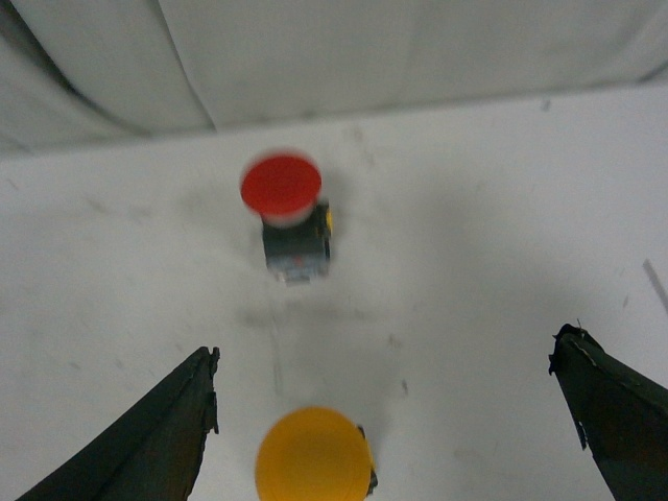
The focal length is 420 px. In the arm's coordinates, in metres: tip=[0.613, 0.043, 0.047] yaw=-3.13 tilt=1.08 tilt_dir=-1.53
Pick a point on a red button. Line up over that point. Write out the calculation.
Red button: at (284, 209)
Where the gripper would land: (362, 430)
Offset right in the picture ~ -0.032 m
Offset up in the picture ~ 0.075 m
Picture right, in the arm's axes = (cos(yaw), sin(yaw)) = (cos(-3.13), sin(-3.13)) = (-1.000, -0.012)
Picture up, in the arm's axes = (-sin(yaw), cos(yaw)) = (0.012, -1.000)
Move = offset right * picture right + offset up * picture up = -0.032 * (-1.000, -0.012) + 0.075 * (0.012, -1.000) = (0.033, -0.075) m
New position = tip + move = (0.613, 0.043) + (0.033, -0.075) = (0.646, -0.032) m
Length of the move = sqrt(0.033**2 + (-0.075)**2) = 0.082 m
Already lined up (within 0.02 m)? 0.082 >= 0.02, so no
